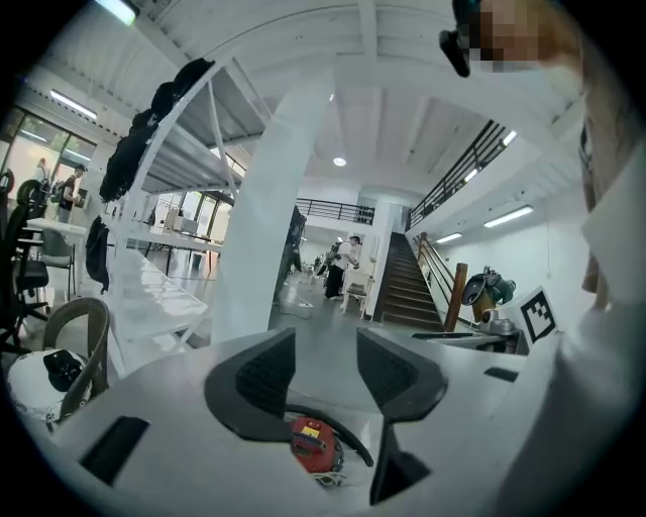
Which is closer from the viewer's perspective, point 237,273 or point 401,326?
point 237,273

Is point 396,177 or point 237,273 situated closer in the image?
point 237,273

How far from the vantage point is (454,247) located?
384.6cm

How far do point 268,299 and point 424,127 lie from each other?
6.07 meters

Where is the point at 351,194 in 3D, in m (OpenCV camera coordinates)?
(1.211, -2.922, 6.846)

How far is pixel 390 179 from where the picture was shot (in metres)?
6.11

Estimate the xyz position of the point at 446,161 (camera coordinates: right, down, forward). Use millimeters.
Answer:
(4597, -3635, 4336)

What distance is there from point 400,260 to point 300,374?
4083mm

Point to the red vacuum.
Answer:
[314, 441]

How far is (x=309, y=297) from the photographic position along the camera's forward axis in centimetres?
303.1

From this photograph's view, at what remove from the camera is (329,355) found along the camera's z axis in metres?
1.18

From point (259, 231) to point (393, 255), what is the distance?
7.296 ft

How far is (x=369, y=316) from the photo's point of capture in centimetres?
233.9

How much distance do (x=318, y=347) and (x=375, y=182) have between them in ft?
22.71

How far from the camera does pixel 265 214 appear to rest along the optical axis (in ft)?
2.12

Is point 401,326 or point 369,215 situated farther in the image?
point 369,215

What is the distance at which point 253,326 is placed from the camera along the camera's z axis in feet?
2.36

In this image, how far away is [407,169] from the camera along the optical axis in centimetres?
579.6
